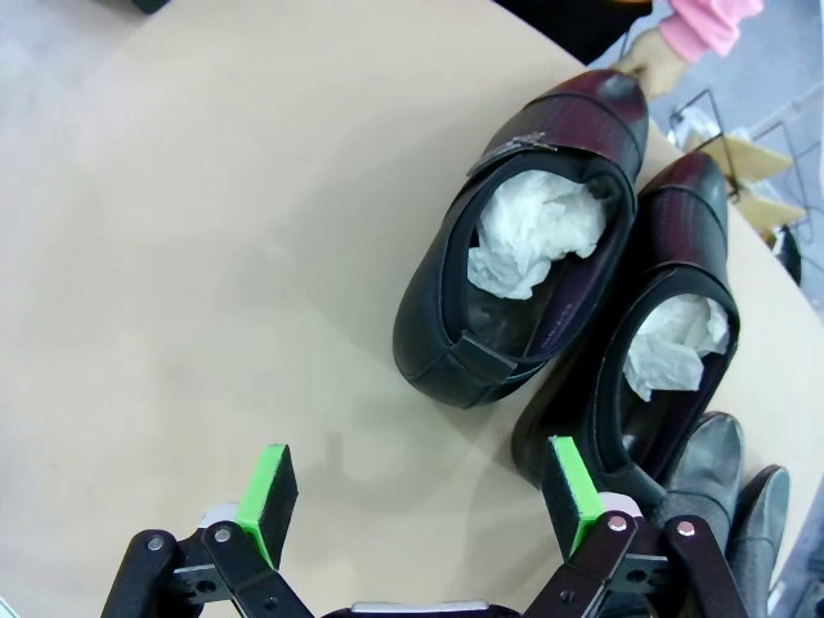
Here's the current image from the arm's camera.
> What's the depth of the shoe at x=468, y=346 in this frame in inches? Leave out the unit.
7.2
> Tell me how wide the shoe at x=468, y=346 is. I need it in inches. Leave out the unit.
3.3
